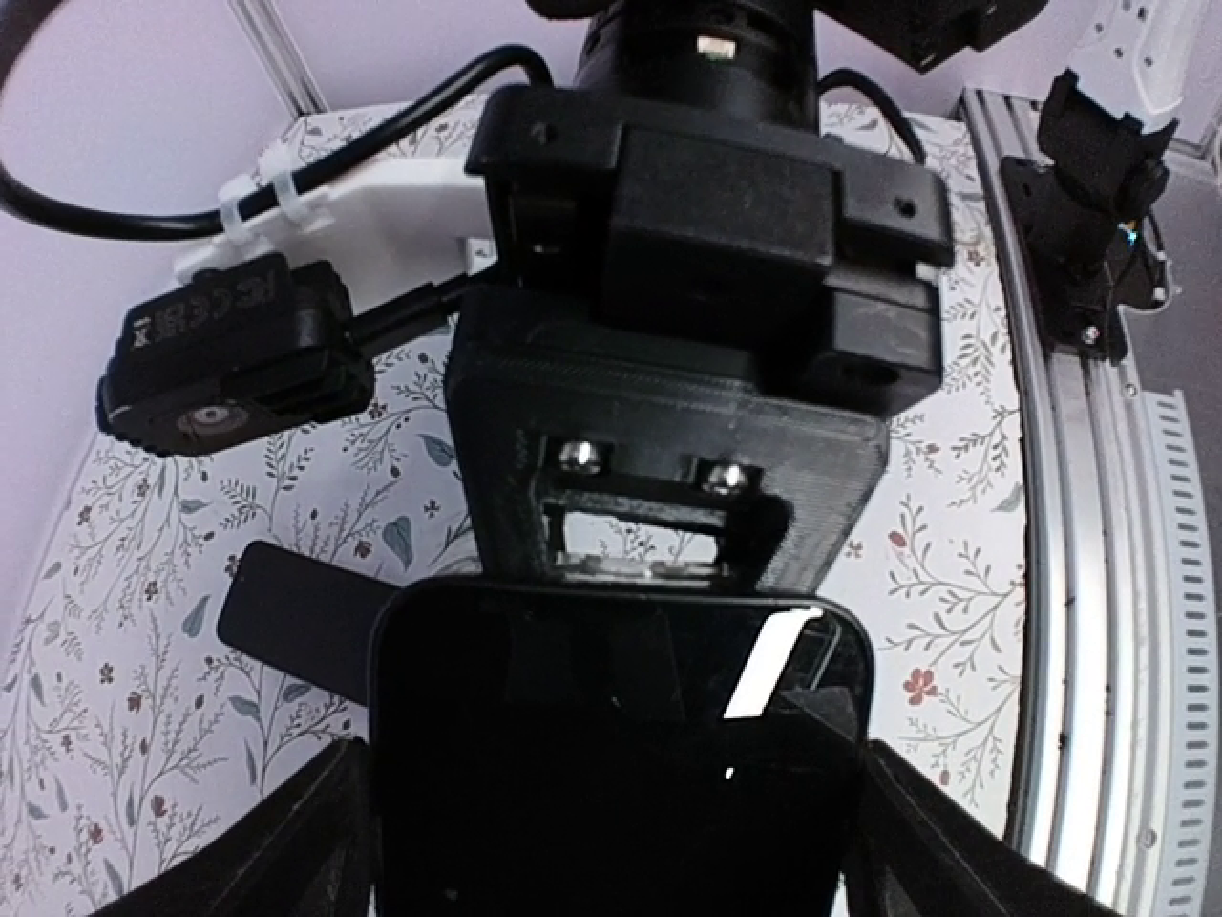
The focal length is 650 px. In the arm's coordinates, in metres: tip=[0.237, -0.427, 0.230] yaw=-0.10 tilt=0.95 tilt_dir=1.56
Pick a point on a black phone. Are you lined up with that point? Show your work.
Black phone: at (596, 749)
Going straight down, the gripper lands at: (607, 779)
Error right in the image ≈ 0.000 m
Error up in the image ≈ 0.005 m
Image right, in the arm's axes = (cos(yaw), sin(yaw)) = (cos(-0.10), sin(-0.10)) = (0.995, -0.100)
Image up, in the arm's axes = (-sin(yaw), cos(yaw)) = (0.100, 0.995)
Move = error right × image right + error up × image up = 0.000 × (0.995, -0.100) + 0.005 × (0.100, 0.995) = (0.001, 0.005) m
New position = tip + move = (0.237, -0.427) + (0.001, 0.005) = (0.238, -0.422) m
Length of the move = √(0.001² + 0.005²) = 0.005 m
Lined up (within 0.02 m)? 0.005 < 0.02, so yes
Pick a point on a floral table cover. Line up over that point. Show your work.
Floral table cover: at (142, 734)
Going straight down, the gripper lands at: (607, 779)
Error right in the image ≈ -0.342 m
Error up in the image ≈ -0.007 m (measured parallel to the ground, though from here the point appears above the landing spot)
Image right, in the arm's axes = (cos(yaw), sin(yaw)) = (cos(-0.10), sin(-0.10)) = (0.995, -0.100)
Image up, in the arm's axes = (-sin(yaw), cos(yaw)) = (0.100, 0.995)
Move = error right × image right + error up × image up = -0.342 × (0.995, -0.100) + (-0.007) × (0.100, 0.995) = (-0.341, 0.027) m
New position = tip + move = (0.237, -0.427) + (-0.341, 0.027) = (-0.104, -0.400) m
Length of the move = √((-0.341)² + 0.027²) = 0.342 m
Lined up already (within 0.02 m)? 0.342 ≥ 0.02, so no
